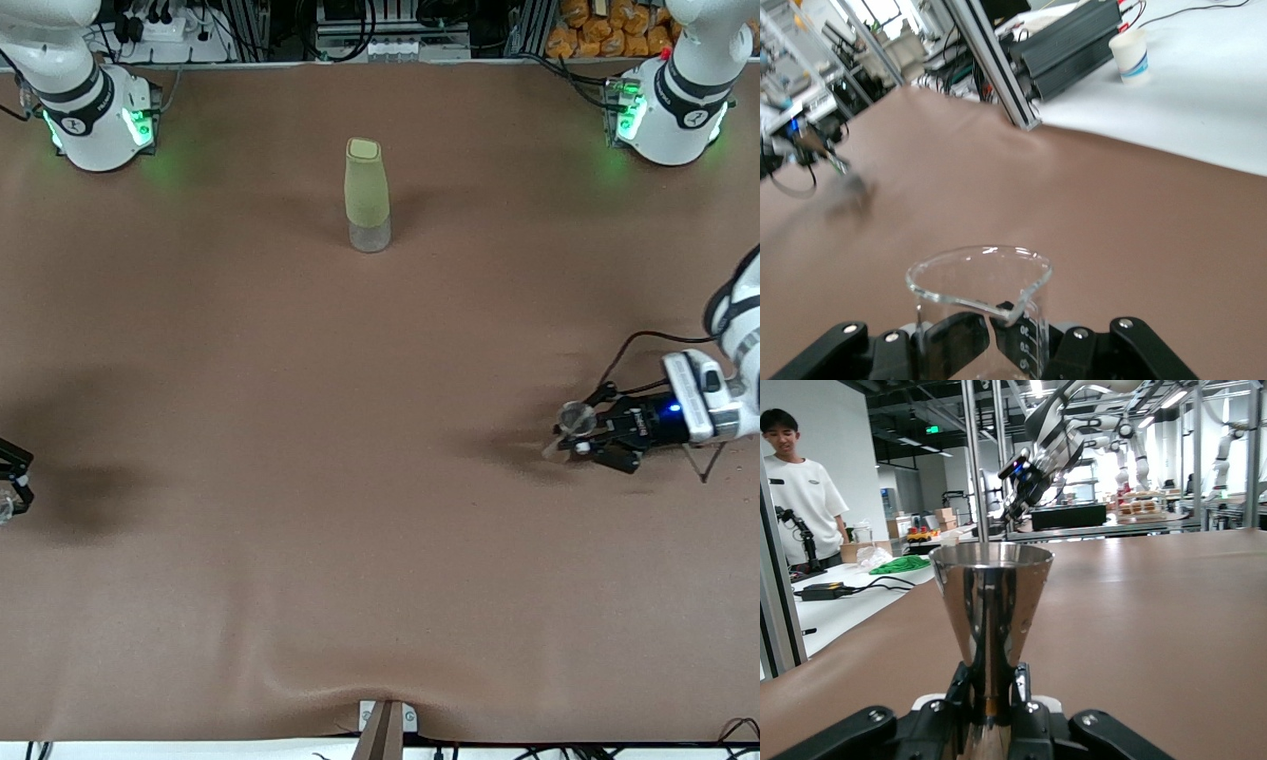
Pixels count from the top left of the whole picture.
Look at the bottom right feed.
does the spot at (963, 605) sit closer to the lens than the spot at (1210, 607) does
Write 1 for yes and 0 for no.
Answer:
1
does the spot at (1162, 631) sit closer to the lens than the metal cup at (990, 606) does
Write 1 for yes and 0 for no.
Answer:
0
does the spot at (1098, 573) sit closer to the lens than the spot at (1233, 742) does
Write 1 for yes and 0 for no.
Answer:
0
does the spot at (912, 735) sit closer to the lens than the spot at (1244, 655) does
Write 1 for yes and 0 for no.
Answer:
1
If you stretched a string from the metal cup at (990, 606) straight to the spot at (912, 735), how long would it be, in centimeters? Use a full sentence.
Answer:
The straight-line distance between the metal cup at (990, 606) and the spot at (912, 735) is 4.4 cm.
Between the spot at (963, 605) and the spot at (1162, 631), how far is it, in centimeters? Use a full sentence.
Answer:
A straight line from the spot at (1162, 631) to the spot at (963, 605) would be 47.2 cm long.
